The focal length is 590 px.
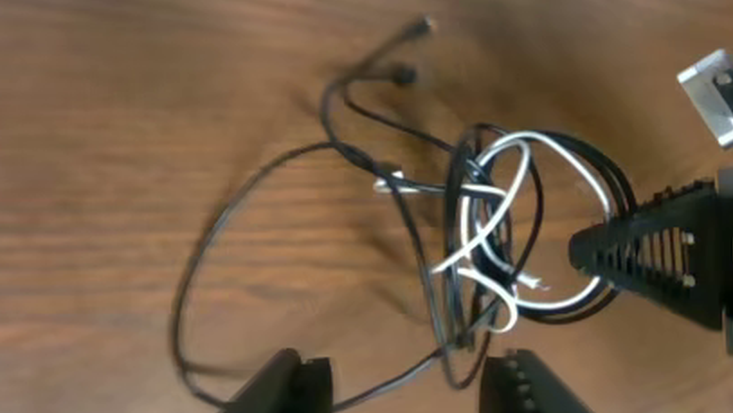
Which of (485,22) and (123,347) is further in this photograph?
(485,22)

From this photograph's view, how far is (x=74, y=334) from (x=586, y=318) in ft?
1.278

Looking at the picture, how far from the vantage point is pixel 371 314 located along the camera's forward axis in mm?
419

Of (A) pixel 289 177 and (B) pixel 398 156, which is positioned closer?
(A) pixel 289 177

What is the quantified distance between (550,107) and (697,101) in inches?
11.45

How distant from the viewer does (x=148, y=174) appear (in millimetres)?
375

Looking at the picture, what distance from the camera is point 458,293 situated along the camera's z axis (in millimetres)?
390

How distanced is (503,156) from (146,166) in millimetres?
270

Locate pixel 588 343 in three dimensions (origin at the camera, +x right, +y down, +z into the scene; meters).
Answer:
(0.191, 0.118, 0.497)

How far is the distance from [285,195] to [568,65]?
1.056 feet

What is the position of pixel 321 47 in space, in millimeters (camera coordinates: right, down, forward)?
(-34, -121, 445)

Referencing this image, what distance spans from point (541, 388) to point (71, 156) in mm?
348

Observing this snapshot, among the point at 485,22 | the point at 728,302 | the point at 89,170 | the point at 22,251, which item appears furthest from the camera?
the point at 485,22

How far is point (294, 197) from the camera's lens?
41.2cm

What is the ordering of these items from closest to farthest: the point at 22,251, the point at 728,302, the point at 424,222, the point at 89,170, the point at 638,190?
the point at 728,302 < the point at 22,251 < the point at 89,170 < the point at 424,222 < the point at 638,190

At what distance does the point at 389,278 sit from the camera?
0.431 metres

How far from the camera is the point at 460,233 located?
0.365 m

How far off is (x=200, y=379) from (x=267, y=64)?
217 mm

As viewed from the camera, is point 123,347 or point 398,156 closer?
point 123,347

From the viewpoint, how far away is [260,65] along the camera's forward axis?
1.384 feet

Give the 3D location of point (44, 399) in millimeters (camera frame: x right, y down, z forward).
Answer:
(-173, 103, 330)

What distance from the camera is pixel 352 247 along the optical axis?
1.388 feet

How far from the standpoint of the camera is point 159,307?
1.190 feet
